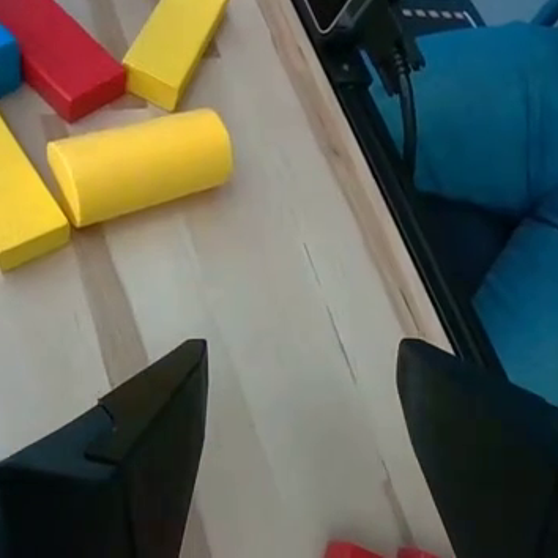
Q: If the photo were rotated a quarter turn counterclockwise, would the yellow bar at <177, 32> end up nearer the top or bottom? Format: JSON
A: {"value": "bottom"}
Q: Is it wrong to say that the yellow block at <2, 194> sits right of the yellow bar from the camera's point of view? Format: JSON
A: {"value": "yes"}
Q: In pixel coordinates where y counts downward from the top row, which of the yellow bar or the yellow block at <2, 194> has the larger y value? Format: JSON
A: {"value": "the yellow block"}
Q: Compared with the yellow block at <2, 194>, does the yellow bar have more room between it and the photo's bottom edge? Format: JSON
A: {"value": "yes"}
